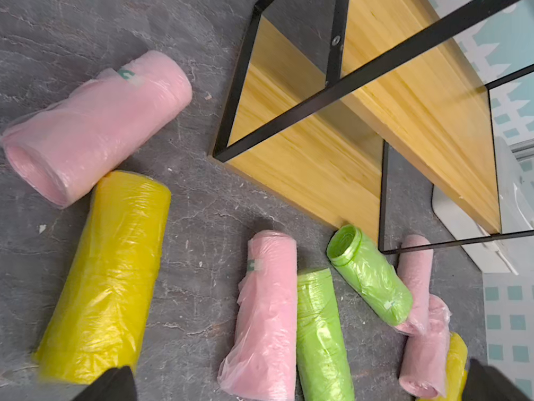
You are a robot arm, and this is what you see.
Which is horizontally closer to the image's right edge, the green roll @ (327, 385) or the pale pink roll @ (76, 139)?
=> The green roll
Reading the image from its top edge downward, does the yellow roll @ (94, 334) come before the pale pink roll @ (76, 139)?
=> No
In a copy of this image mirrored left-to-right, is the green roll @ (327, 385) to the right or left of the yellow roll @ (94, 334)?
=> Left
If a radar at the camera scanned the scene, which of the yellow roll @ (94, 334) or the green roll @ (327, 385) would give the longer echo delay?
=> The green roll
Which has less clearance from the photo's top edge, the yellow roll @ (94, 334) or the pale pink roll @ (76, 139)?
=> The pale pink roll
